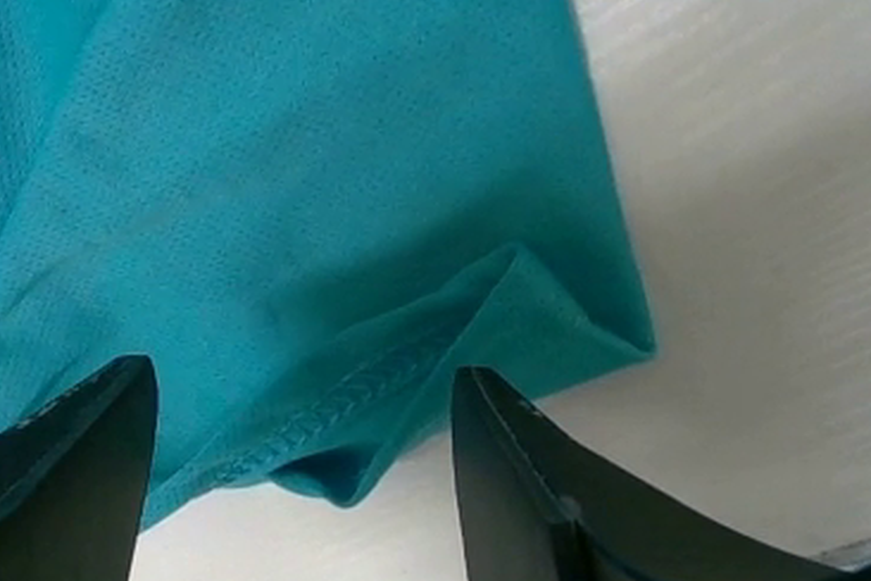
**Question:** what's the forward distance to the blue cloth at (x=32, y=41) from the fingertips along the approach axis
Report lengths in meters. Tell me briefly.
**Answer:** Roughly 0.056 meters.

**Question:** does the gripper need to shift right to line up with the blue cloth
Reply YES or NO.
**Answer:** NO

